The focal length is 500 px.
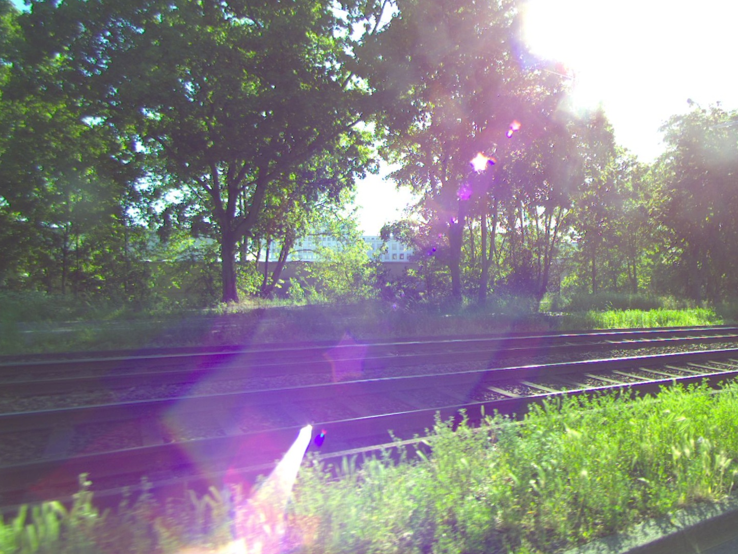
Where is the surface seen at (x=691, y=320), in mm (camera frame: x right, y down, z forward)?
(10358, 1332, 15274)

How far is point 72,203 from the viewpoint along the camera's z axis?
2959cm

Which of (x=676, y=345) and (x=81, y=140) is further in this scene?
(x=81, y=140)

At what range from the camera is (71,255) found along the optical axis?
3121cm

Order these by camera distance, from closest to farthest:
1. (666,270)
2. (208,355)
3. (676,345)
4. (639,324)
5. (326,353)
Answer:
(208,355)
(326,353)
(676,345)
(639,324)
(666,270)

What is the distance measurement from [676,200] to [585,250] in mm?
7895

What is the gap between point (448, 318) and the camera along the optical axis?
11.7 m

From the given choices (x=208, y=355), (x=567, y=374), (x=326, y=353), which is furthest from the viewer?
(x=326, y=353)

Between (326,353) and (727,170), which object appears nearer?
(326,353)

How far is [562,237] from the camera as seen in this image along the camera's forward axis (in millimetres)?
40914

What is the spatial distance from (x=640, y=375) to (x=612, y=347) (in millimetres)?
2032

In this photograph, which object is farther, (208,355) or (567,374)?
(208,355)

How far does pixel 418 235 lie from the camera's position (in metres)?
29.7

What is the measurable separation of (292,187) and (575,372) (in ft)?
60.2

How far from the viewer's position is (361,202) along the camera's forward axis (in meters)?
41.2

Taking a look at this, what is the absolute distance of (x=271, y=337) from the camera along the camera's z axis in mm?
9654

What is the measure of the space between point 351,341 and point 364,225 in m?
33.5

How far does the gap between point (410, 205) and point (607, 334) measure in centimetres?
2208

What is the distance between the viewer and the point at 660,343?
9815 millimetres

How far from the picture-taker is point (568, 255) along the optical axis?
40.0 meters

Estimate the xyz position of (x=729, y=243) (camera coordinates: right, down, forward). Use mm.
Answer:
(20846, -1846, 27318)

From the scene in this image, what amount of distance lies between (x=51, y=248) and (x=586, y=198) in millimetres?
29213

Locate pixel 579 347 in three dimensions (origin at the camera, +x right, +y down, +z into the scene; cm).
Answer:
(426, 137, 983)
